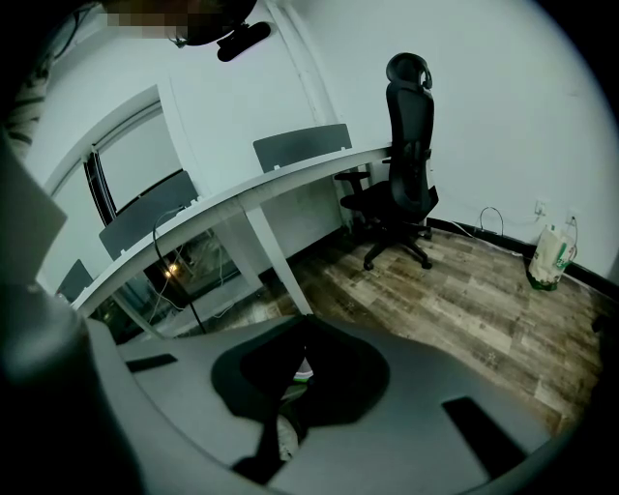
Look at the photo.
> Would you say the spot at (x=256, y=266) or the spot at (x=290, y=291) is farther from the camera? Answer in JSON.
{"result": "spot at (x=256, y=266)"}
> So how much further back is the spot at (x=328, y=183) than the spot at (x=389, y=257), then (millimetres)? A rough figure will do. Answer in JSON.
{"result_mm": 239}
> I need the actual distance from the spot at (x=290, y=291) to the spot at (x=248, y=165), not the on-screen one. I need it in millimetres. A rough figure will do. Answer in JSON.
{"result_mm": 871}
> Is the spot at (x=359, y=261) located more distant from the camera compared to the spot at (x=248, y=165)? Answer in JSON.
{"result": true}
> Distance between the spot at (x=359, y=261) and the spot at (x=328, y=183) please
I need it in millimetres. A rough figure will do. Answer in JSON.
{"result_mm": 730}
